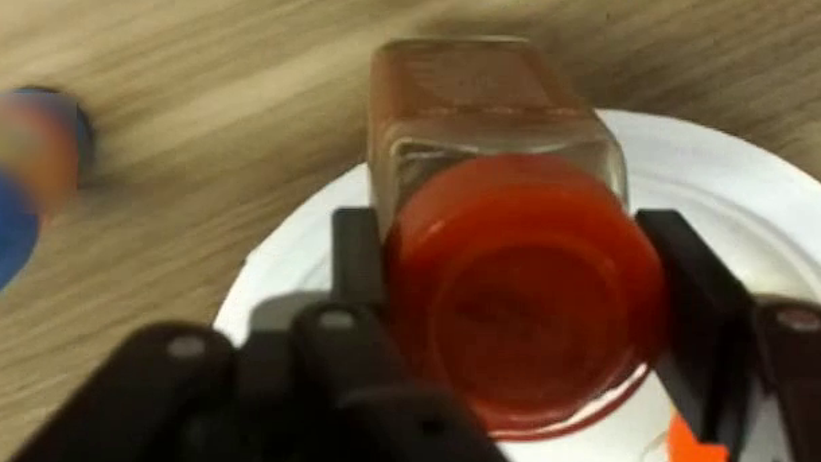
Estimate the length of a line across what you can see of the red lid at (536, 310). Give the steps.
Actual size ≈ 4.5 cm
Edge pixels: (435, 175), (611, 410)
Apparent size = √((611 - 435)² + (410 - 175)²) = 294 px
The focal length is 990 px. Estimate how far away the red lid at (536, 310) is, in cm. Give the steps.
Distance from the camera = focal length · actual size / apparent size = 990 · 4.5 / 294 = 15.2 cm
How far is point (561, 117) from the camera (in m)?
0.17
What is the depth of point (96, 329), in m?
0.32
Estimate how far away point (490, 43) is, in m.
0.22
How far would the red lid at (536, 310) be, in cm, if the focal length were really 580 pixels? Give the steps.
Distance from the camera = focal length · actual size / apparent size = 580 · 4.5 / 294 = 8.9 cm
